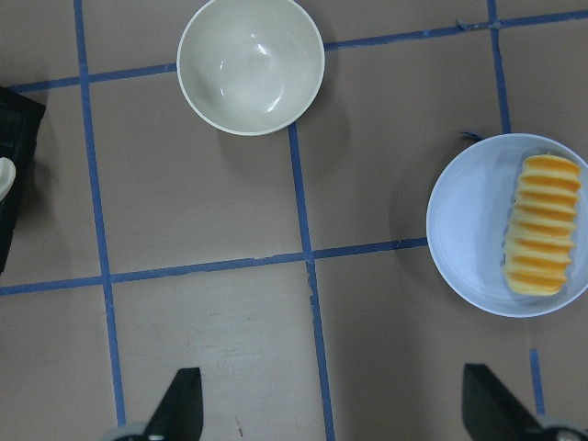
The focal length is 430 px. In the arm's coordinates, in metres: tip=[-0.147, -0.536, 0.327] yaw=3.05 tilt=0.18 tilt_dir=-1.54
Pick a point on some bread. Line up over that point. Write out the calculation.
Bread: pixel (537, 243)
Spot straight below the gripper: (316, 289)
Error right in the image ≈ 0.232 m
Error up in the image ≈ 0.049 m
Image right, in the arm's axes = (cos(yaw), sin(yaw)) = (cos(3.05), sin(3.05)) = (-0.996, 0.091)
Image up, in the arm's axes = (-sin(yaw), cos(yaw)) = (-0.091, -0.996)
Move = error right * image right + error up * image up = 0.232 * (-0.996, 0.091) + 0.049 * (-0.091, -0.996) = (-0.236, -0.028) m
Goal = tip + move = (-0.147, -0.536) + (-0.236, -0.028) = (-0.383, -0.564) m
Distance to move = sqrt((-0.236)^2 + (-0.028)^2) = 0.238 m
Already lined up (within 0.02 m)? 0.238 >= 0.02, so no
